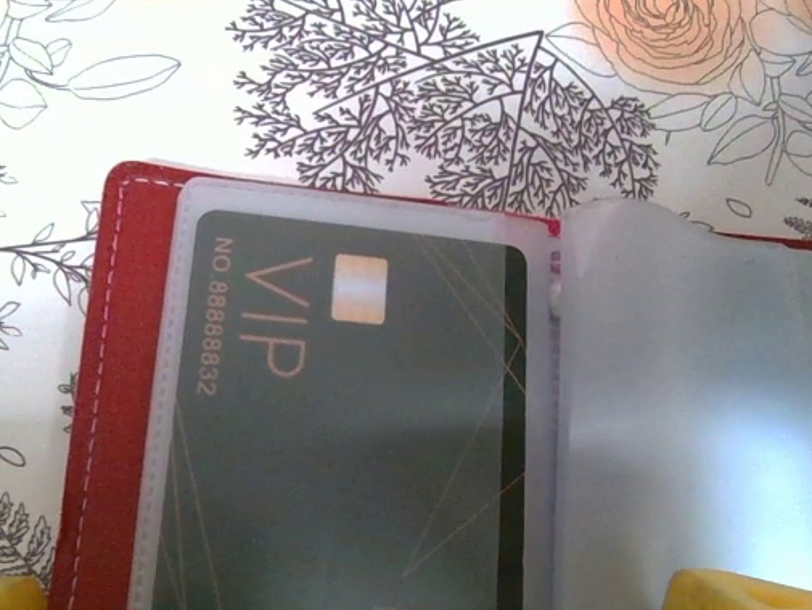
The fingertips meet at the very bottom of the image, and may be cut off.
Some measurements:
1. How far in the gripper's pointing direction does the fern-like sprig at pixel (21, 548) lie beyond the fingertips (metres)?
0.006
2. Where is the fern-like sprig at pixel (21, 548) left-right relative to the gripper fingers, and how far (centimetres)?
5.2 left
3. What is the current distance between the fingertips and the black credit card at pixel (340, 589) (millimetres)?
3
